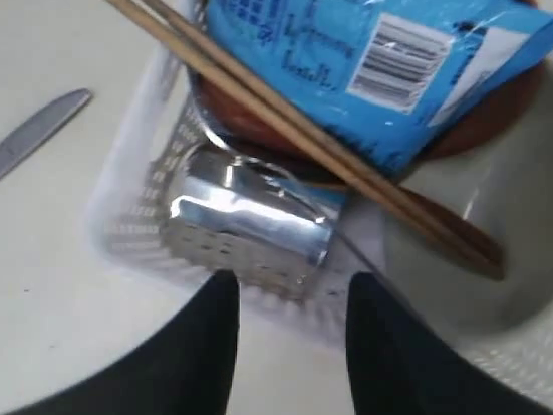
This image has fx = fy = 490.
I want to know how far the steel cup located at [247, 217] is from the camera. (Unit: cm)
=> It's 23.9 centimeters away.
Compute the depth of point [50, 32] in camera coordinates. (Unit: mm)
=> It's about 299 millimeters away.
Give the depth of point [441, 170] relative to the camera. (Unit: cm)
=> Its depth is about 27.7 centimeters.
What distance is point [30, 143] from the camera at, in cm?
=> Somewhere near 29.2 centimeters.
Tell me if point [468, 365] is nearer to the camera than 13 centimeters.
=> Yes.
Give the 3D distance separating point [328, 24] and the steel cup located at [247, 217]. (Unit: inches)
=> About 3.9 inches, straight-line.
